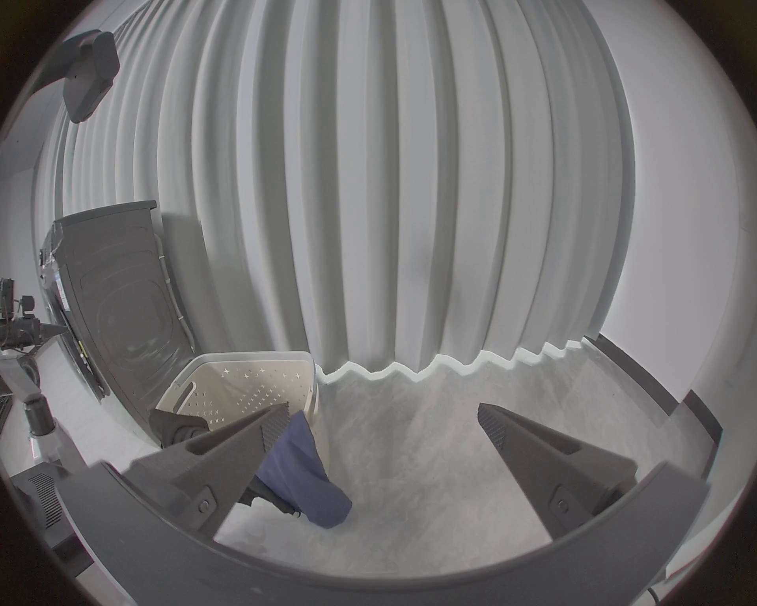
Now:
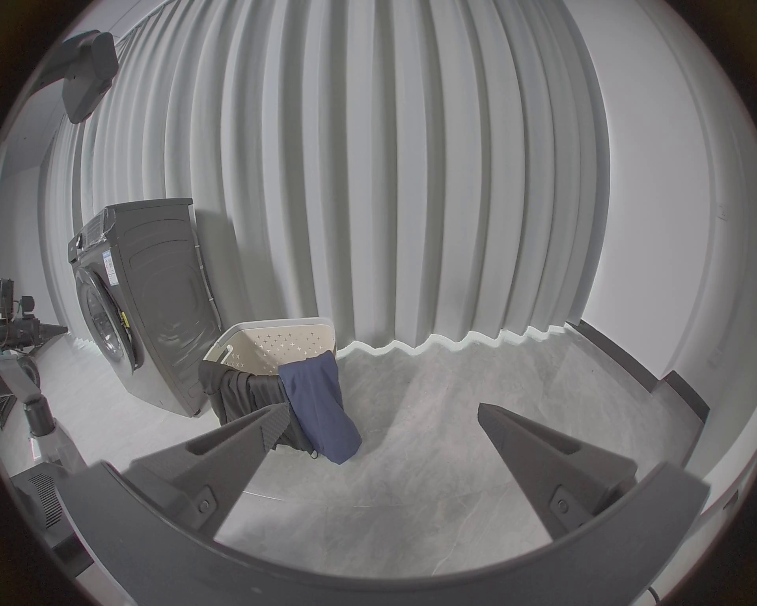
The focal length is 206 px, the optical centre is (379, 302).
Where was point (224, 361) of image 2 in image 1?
[184, 404]
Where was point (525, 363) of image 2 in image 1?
[543, 388]
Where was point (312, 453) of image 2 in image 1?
[293, 513]
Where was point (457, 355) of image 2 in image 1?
[467, 380]
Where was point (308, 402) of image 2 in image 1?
[278, 477]
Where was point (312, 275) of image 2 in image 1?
[295, 288]
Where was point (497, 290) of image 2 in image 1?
[516, 305]
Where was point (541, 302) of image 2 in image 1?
[561, 317]
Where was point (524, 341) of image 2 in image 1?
[541, 360]
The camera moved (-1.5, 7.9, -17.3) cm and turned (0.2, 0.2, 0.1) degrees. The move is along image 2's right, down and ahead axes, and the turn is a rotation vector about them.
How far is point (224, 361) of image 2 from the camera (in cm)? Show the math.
Same point in image 1: (184, 404)
Lens distortion: too large to triangulate
Estimated depth ≈ 54.6 cm
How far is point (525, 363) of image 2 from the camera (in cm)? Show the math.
Same point in image 1: (543, 388)
Lens distortion: too large to triangulate
Estimated depth ≈ 91.1 cm
